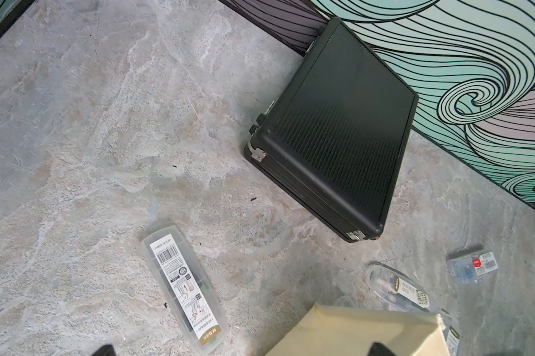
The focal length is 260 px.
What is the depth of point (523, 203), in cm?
70.3
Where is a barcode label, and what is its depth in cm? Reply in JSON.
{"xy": [169, 252], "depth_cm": 27.4}
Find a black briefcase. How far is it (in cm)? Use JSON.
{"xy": [326, 144], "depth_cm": 34.5}
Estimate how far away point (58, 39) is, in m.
0.32
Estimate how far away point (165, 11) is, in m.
0.39
